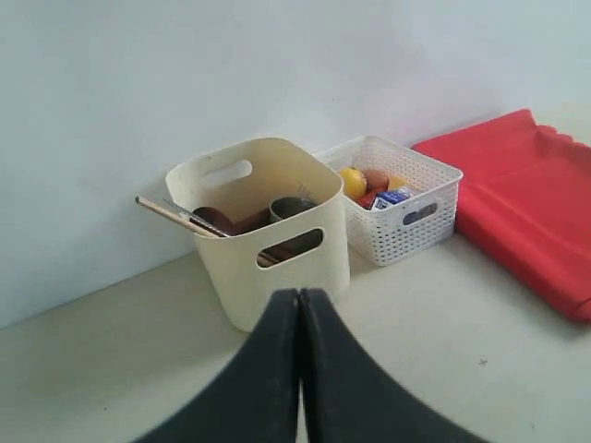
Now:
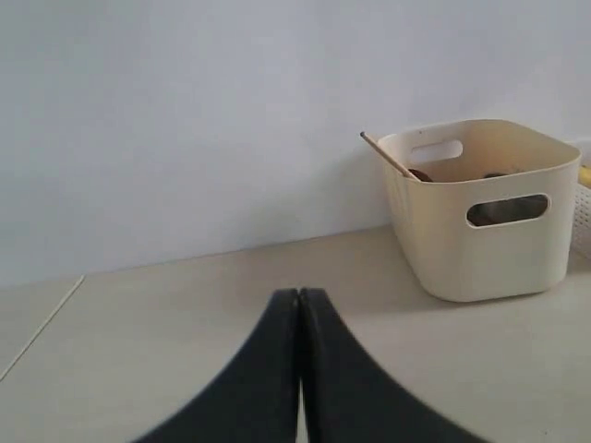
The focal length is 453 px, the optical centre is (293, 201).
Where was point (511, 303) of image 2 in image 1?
hidden
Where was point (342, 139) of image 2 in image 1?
[127, 177]
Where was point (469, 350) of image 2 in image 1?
hidden
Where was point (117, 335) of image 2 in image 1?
out of view
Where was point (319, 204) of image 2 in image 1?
[115, 247]
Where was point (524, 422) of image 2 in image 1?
out of view
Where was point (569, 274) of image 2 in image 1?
[354, 278]
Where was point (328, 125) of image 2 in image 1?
[107, 165]
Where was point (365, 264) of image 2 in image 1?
[175, 306]
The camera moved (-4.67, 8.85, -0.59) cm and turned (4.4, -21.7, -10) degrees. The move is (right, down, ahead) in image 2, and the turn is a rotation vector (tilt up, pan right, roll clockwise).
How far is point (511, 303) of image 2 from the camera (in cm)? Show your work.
In image 1: hidden, so can't triangulate
Depth by eye ≈ 47.4 cm
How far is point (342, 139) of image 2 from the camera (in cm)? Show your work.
In image 1: (127, 177)
Lens distortion: small
Corrected for the turn = (127, 177) rotated by (-4.4, 21.7, 10) degrees = (308, 200)
Shift in y = 200 - 139 = 61 px
Pixels from centre = 200 - 201 = -1 px
Depth = (focal length * move down - pixels from centre * move ahead) / shift = (453 * 8.85 - (-1) * (-0.59)) / 61 = (4009.05 - 0.59) / 61 = 4008.46 / 61 = 65.7 cm
